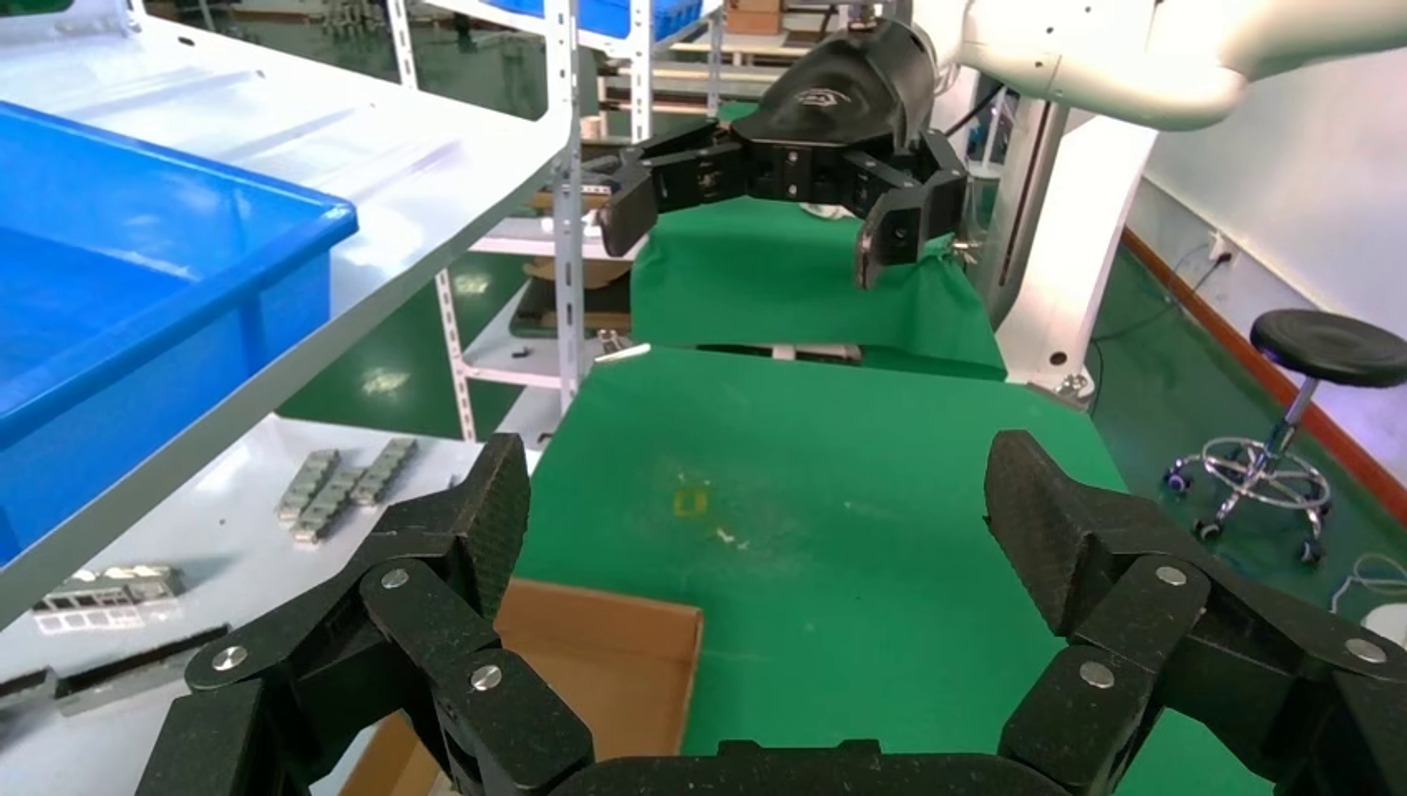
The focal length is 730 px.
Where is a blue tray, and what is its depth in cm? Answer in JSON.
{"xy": [163, 247], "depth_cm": 40.6}
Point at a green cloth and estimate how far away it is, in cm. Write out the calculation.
Position in the image: (745, 264)
Opposite edges: (635, 263), (979, 301)
Size in the image = √((979 − 635)² + (301 − 263)²) = 346 px
Actual size ≈ 64.5 cm
Distance = focal length × actual size / size in the image = 730 × 64.5 / 346 = 136.1 cm
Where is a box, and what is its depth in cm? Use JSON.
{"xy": [608, 645], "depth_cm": 54.2}
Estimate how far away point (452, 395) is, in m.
2.183
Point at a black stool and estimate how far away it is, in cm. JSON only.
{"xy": [1326, 347], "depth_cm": 165.5}
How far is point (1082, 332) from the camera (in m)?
1.847
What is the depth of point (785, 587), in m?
0.603
